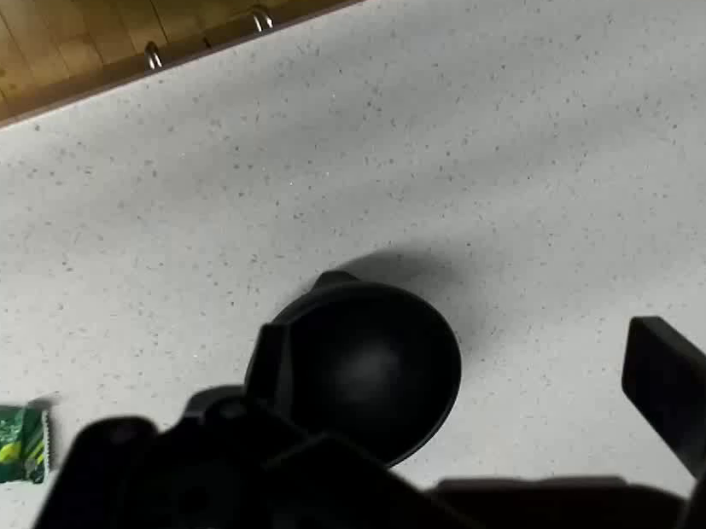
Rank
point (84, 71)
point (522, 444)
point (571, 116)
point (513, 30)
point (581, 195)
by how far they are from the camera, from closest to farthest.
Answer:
1. point (513, 30)
2. point (571, 116)
3. point (581, 195)
4. point (522, 444)
5. point (84, 71)

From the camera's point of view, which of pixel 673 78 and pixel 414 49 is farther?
pixel 673 78

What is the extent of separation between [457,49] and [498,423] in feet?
0.877

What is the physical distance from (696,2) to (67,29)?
39.75 inches

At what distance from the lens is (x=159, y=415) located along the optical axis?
1.261ft

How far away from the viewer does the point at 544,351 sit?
17.51 inches

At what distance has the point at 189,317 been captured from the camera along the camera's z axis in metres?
0.365

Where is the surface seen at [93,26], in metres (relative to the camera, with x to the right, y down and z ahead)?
(-0.448, -0.410, 1.074)

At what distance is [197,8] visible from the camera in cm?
110.4

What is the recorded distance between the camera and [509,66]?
1.170 ft

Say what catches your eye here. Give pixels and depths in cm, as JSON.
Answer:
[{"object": "bowl", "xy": [378, 368], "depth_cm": 39.1}]

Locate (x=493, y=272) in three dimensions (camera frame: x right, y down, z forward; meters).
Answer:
(0.092, 0.005, 0.408)

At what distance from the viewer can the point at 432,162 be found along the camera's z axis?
0.367 meters

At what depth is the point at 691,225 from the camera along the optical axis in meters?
0.435

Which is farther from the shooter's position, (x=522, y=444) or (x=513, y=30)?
(x=522, y=444)

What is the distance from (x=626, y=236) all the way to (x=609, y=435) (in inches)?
6.73

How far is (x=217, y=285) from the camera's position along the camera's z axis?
0.362 m

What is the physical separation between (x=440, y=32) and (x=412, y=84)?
0.030 metres
